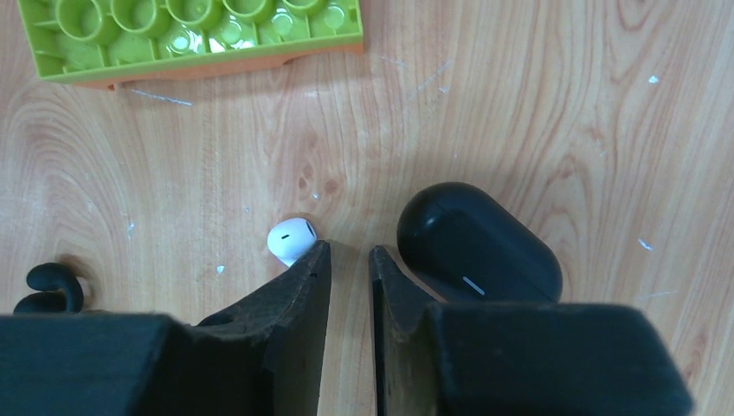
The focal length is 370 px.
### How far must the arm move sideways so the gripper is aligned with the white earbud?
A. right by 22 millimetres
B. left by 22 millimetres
B

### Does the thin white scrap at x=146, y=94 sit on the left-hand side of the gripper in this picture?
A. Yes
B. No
A

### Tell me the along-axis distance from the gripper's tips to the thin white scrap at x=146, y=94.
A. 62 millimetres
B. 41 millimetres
B

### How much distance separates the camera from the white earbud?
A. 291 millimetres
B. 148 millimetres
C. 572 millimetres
B

